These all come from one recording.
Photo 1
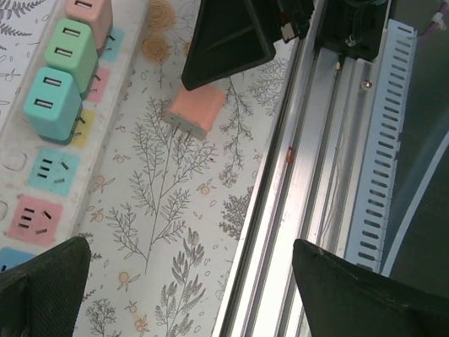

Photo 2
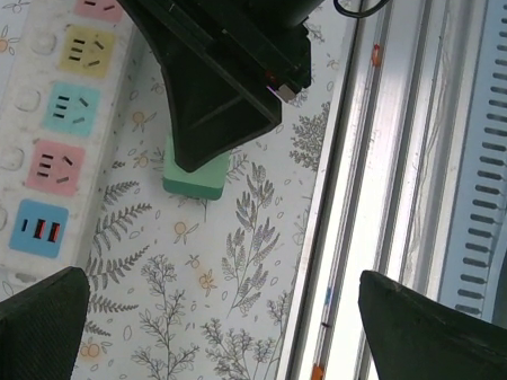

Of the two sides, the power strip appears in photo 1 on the left.
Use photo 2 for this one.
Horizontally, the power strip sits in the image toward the left.
